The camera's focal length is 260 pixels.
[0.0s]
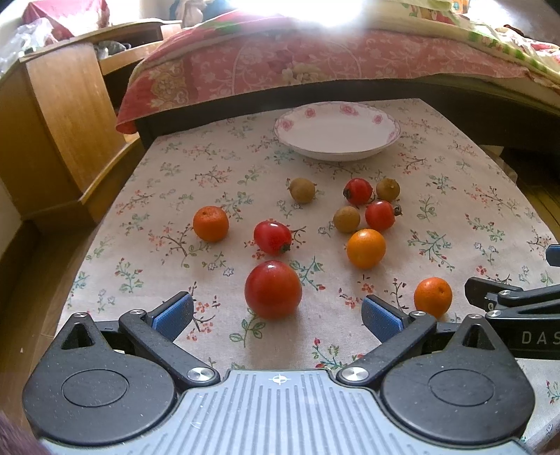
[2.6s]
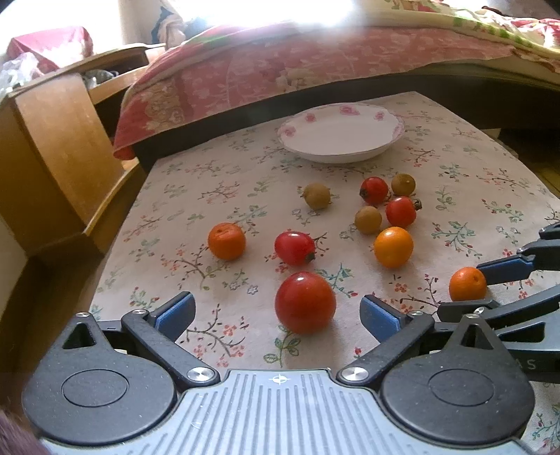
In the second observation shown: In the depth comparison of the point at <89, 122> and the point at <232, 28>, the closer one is the point at <232, 28>.
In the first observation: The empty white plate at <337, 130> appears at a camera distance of 15 inches.
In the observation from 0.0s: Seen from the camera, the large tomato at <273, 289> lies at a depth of 7 inches.
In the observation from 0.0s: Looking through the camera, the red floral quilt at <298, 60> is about 16 inches away.
